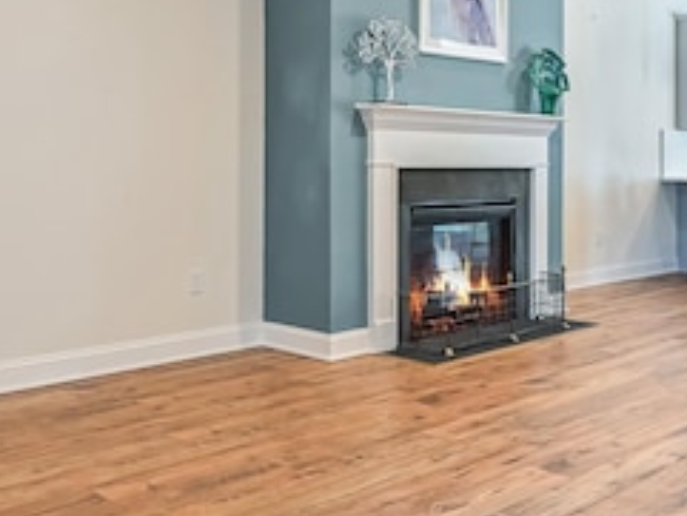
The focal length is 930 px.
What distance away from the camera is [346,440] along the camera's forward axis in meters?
3.55

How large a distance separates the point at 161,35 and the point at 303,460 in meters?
2.51

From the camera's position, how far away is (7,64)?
14.7 ft

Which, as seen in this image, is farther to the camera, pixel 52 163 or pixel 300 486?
pixel 52 163

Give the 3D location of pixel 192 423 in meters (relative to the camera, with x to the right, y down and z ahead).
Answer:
(-0.55, 0.63, 3.91)

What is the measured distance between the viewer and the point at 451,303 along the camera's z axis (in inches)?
212

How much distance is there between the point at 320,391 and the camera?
4.29m

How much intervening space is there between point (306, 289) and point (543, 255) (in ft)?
5.11

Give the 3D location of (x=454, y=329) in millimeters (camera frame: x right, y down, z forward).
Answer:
(647, 398, 5335)

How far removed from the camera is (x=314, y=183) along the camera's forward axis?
4.97 m

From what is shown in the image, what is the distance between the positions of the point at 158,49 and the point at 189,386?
169 cm

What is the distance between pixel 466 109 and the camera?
523 centimetres

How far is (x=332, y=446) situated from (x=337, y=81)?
208 cm

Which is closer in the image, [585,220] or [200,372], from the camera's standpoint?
[200,372]

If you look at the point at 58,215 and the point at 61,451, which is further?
the point at 58,215

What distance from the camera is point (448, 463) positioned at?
3.22 meters

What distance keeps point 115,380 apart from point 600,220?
4.12m

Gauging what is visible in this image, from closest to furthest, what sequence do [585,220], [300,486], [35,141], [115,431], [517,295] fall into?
[300,486] → [115,431] → [35,141] → [517,295] → [585,220]

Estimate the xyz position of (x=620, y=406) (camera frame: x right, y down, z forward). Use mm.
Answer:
(1150, 616, 3807)

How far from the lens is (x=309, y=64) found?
4.92 meters

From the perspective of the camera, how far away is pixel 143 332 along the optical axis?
16.4 feet

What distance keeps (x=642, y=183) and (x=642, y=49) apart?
1.15 m

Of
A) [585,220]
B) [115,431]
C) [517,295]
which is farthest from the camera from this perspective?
[585,220]
